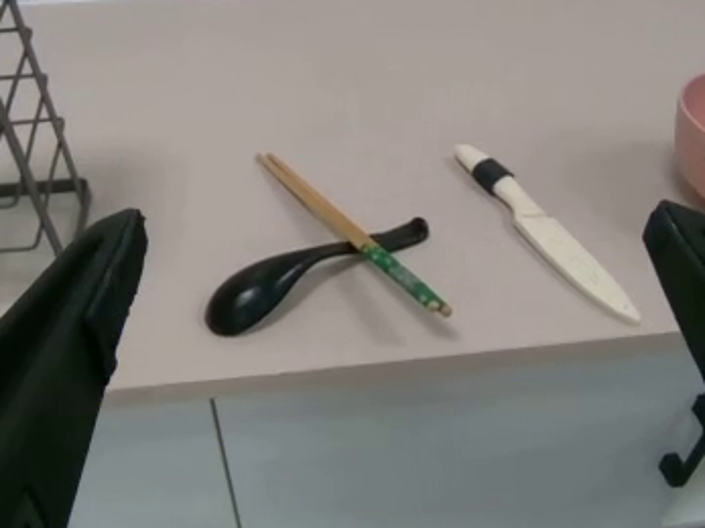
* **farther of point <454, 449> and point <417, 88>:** point <417, 88>
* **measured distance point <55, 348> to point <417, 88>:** 58.5 centimetres
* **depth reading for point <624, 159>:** 54.9 centimetres
